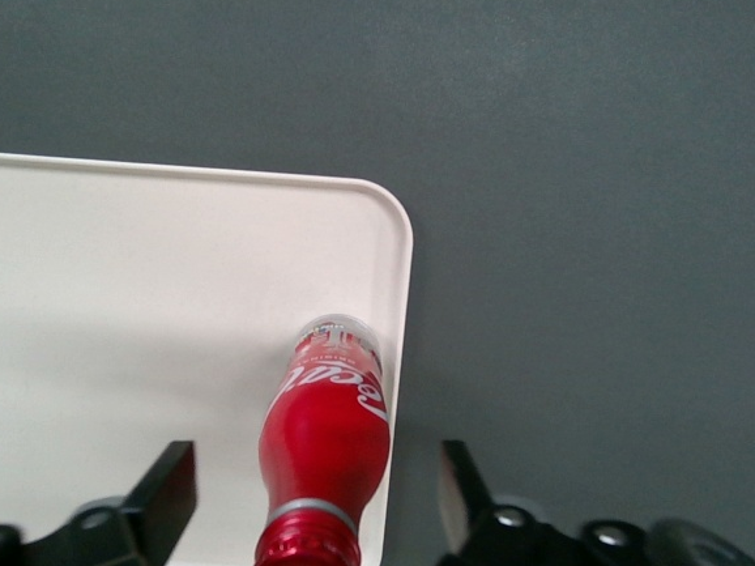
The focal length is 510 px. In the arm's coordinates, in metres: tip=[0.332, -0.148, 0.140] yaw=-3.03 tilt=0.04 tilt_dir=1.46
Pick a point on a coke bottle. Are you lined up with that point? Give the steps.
Coke bottle: pixel (324, 443)
Going straight down, the gripper lands at: (311, 457)
Offset right in the image ≈ 0.003 m
Offset up in the image ≈ 0.002 m
Image right, in the arm's axes = (cos(yaw), sin(yaw)) = (cos(-3.03), sin(-3.03)) = (-0.994, -0.111)
Image up, in the arm's axes = (-sin(yaw), cos(yaw)) = (0.111, -0.994)
Move = offset right × image right + offset up × image up = 0.003 × (-0.994, -0.111) + 0.002 × (0.111, -0.994) = (-0.003, -0.002) m
Goal = tip + move = (0.332, -0.148) + (-0.003, -0.002) = (0.329, -0.150) m
Length of the move = √((-0.003)² + (-0.002)²) = 0.004 m
Lined up (within 0.02 m)? 0.004 < 0.02, so yes
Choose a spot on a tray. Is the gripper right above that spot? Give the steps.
Tray: pixel (115, 309)
Going straight down, the gripper lands at: (311, 457)
Offset right in the image ≈ -0.125 m
Offset up in the image ≈ 0.018 m
Image right, in the arm's axes = (cos(yaw), sin(yaw)) = (cos(-3.03), sin(-3.03)) = (-0.994, -0.111)
Image up, in the arm's axes = (-sin(yaw), cos(yaw)) = (0.111, -0.994)
Move = offset right × image right + offset up × image up = -0.125 × (-0.994, -0.111) + 0.018 × (0.111, -0.994) = (0.126, -0.004) m
Goal = tip + move = (0.332, -0.148) + (0.126, -0.004) = (0.458, -0.152) m
Length of the move = √(0.126² + (-0.004)²) = 0.126 m
Lined up (within 0.02 m)? 0.126 ≥ 0.02, so no
